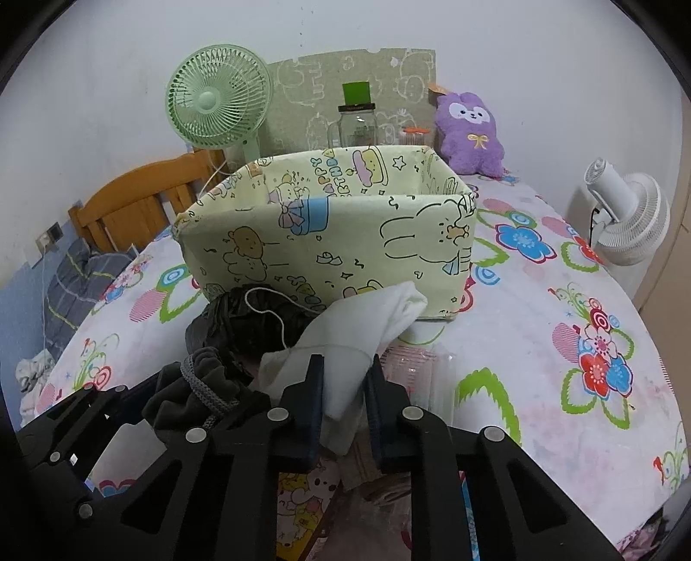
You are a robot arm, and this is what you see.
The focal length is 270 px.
Could you estimate how much farther the loud floral sheet at (540,311) is from the camera than the spot at (371,423)?
=> Approximately 9.9 cm.
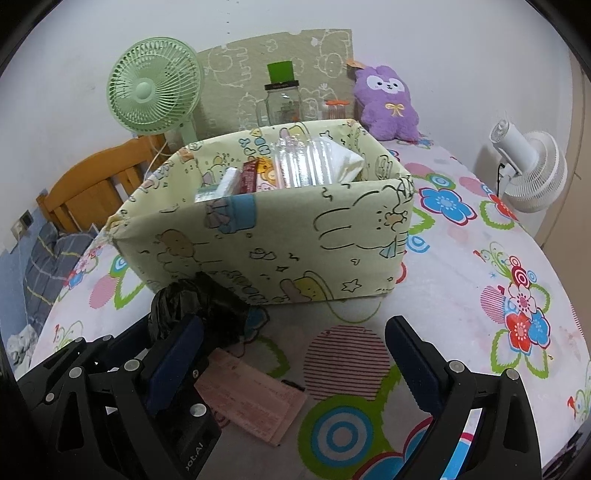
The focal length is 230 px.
Could you estimate how much farther the spot at (454,186) is from the camera than the spot at (457,309)?
=> Approximately 13.4 cm.
